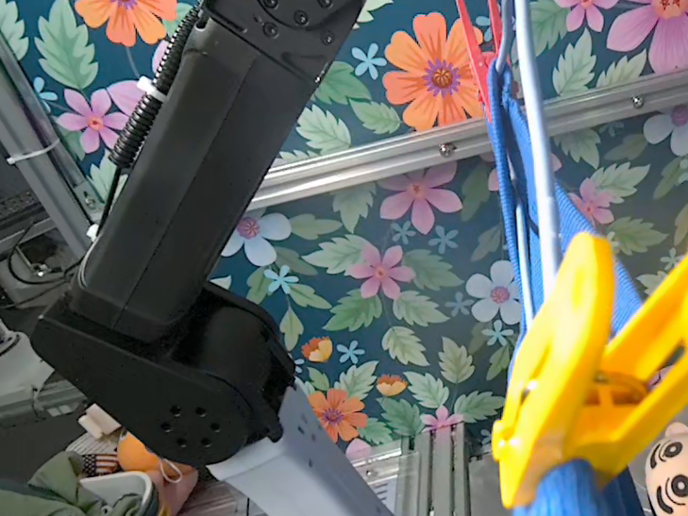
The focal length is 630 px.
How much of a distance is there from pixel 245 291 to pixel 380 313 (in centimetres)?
15.8

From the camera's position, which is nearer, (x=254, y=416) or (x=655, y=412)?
(x=655, y=412)

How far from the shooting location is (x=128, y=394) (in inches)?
16.91

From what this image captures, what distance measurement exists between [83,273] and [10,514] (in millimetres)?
601

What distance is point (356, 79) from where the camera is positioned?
0.69 m

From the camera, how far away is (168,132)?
366 millimetres

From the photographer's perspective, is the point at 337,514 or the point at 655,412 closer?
the point at 655,412

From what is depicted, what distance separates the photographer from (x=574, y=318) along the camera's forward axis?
95mm

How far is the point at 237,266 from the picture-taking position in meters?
0.82

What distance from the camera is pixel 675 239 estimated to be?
2.335 ft

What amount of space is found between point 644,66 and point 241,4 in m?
0.47

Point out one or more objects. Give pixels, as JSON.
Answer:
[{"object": "yellow clothespin", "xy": [613, 351]}]

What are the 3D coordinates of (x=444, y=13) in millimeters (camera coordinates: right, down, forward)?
(102, -226, 644)

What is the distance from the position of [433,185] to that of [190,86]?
42.1cm

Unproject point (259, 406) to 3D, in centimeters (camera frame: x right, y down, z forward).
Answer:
(-4.8, 8.8, 43.6)

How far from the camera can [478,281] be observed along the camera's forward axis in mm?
784

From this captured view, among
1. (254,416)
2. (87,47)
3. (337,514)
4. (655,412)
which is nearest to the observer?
(655,412)

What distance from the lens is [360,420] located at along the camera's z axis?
907 mm
